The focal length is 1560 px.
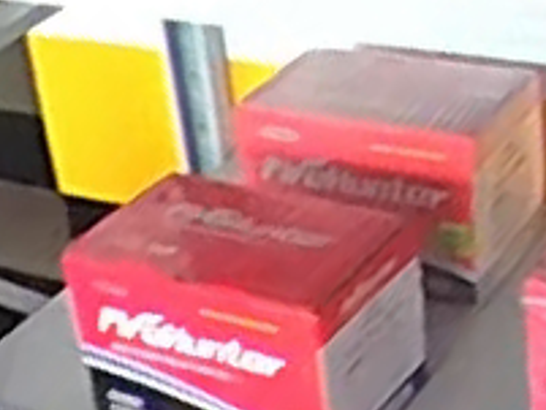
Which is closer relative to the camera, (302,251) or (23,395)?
(302,251)

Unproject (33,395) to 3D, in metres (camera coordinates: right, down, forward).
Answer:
(-0.236, 0.188, 1.543)

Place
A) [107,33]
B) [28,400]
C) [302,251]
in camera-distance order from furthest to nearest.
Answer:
[107,33]
[28,400]
[302,251]

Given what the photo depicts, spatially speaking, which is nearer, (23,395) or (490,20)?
(490,20)

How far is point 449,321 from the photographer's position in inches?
63.25

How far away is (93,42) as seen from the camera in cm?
195.0

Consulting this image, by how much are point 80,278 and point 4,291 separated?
31.2cm

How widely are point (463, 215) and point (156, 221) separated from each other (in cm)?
31.1

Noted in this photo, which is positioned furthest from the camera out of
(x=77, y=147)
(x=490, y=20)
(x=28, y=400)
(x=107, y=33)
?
(x=77, y=147)

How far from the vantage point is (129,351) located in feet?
4.783

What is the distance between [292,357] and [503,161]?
0.411 metres

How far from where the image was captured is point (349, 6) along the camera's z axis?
1222 millimetres

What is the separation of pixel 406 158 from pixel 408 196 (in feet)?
0.230

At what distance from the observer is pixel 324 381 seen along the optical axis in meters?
1.359

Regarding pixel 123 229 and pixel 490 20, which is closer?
pixel 490 20

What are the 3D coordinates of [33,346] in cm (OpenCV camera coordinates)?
(-23.2, 13.7, 151.8)

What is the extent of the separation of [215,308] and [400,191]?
0.321 m

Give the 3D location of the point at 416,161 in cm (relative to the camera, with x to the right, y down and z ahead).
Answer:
(14.4, -4.3, 155.7)

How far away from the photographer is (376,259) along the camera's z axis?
1.523m

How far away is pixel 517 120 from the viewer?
162.9 centimetres

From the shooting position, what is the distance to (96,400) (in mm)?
1513

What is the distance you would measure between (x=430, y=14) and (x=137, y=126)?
972 millimetres

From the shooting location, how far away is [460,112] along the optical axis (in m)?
1.622
